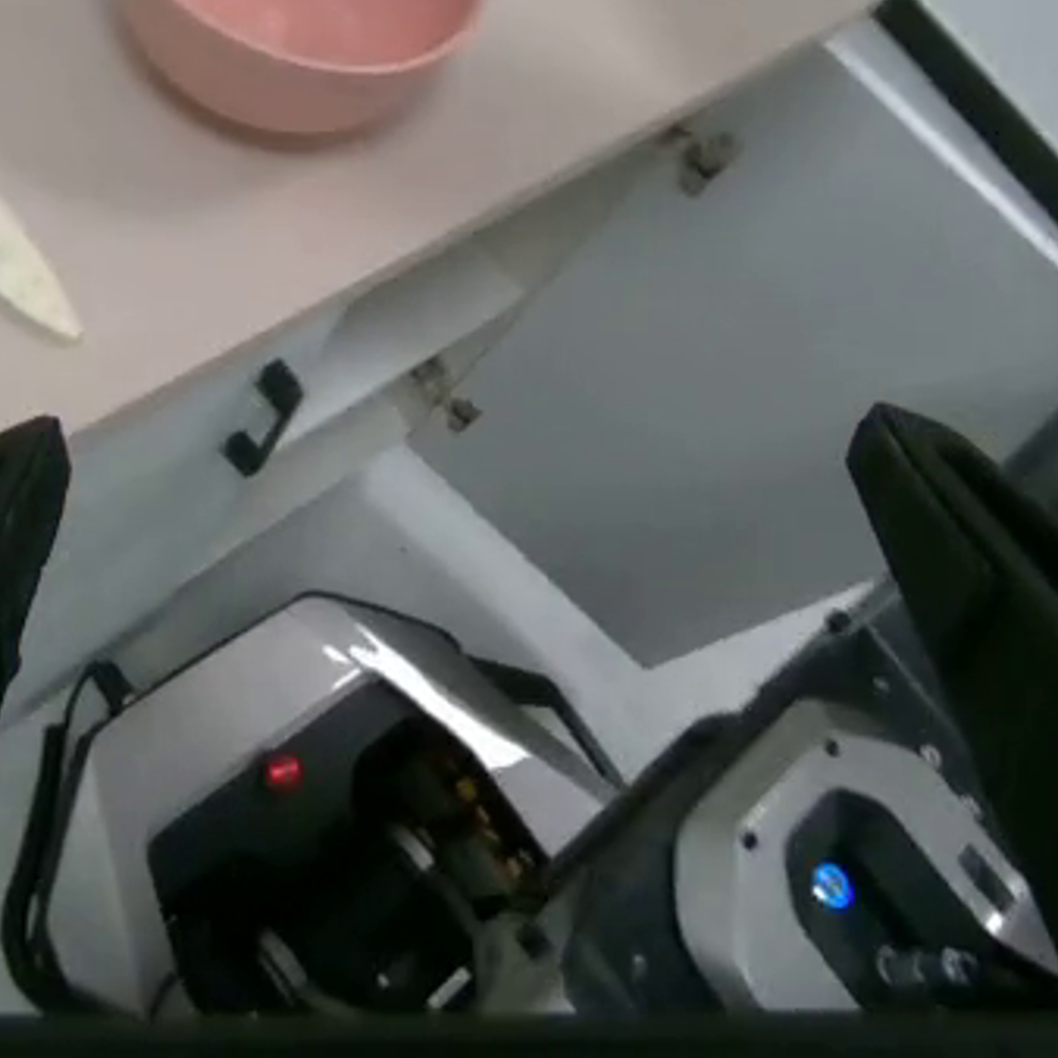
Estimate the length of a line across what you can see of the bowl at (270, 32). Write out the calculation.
True size: about 12.4 cm
Edges: (133, 32), (467, 32)
Size in pixels = 467 - 133 = 334 px
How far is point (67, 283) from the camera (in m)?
0.36
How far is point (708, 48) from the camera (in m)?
0.55
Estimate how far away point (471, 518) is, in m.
1.28
